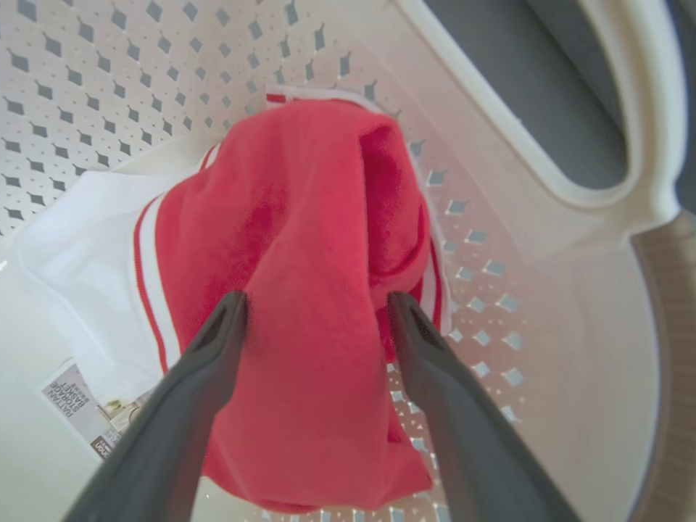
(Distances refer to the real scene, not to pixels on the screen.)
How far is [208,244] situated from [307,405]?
0.203 ft

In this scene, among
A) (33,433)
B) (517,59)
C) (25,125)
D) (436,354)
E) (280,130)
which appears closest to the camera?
(436,354)

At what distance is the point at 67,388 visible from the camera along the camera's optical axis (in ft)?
0.570

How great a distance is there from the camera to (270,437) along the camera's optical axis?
103mm

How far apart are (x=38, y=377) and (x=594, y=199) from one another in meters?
0.253

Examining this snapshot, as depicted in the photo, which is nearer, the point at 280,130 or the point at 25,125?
the point at 280,130

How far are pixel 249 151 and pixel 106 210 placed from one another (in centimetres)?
12.5

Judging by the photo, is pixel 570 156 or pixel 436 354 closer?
pixel 436 354

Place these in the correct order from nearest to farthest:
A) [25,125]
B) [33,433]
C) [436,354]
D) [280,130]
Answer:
[436,354], [280,130], [25,125], [33,433]

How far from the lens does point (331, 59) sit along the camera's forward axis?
0.121 metres

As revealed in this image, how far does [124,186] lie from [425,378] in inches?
7.54

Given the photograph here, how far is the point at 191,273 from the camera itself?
121 mm

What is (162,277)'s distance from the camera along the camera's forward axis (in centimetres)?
13.1

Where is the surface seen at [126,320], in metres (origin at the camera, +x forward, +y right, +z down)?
(0.165, -0.110, 0.029)

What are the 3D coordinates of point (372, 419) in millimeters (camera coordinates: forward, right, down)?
(93, 7, 43)

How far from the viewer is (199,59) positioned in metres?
0.149

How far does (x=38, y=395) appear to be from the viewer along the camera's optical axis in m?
0.169

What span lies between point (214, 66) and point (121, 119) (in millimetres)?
54

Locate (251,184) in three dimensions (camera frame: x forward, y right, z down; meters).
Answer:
(0.109, -0.030, -0.024)

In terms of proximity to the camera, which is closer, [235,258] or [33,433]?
[235,258]

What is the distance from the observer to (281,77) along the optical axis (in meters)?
0.144

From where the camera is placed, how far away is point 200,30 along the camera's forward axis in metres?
0.136

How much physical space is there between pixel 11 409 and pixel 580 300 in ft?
0.851
